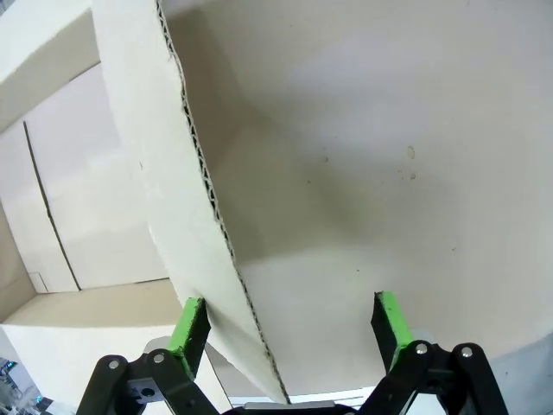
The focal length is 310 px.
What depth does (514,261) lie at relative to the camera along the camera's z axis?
0.272 metres

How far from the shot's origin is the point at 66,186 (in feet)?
1.020

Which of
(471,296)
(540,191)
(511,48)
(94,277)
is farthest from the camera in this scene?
(94,277)

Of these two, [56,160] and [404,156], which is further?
[56,160]

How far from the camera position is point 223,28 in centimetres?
24.4

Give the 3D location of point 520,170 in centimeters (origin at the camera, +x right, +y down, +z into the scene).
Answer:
(24.2, -4.2, 24.4)

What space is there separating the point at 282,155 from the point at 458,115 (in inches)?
6.50

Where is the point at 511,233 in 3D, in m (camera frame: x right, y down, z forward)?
(0.246, 0.021, 0.263)

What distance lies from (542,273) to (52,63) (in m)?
0.566

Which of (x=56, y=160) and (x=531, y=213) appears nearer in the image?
(x=531, y=213)

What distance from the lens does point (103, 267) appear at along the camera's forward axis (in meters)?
0.335

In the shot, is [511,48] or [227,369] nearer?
[511,48]

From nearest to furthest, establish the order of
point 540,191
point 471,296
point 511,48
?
point 511,48 → point 540,191 → point 471,296

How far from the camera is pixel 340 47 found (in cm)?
23.8

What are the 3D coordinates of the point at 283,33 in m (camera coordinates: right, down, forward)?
(0.006, -0.155, 0.240)

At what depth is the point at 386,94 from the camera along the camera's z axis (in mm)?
245

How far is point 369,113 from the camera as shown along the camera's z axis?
0.827 feet

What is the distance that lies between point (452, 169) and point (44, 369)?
0.531 metres

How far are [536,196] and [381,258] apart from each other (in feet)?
0.608

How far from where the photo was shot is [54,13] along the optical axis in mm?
173

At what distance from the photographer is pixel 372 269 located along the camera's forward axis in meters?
0.295

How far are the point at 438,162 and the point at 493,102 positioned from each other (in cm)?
8.4

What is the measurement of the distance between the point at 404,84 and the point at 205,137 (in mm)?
185
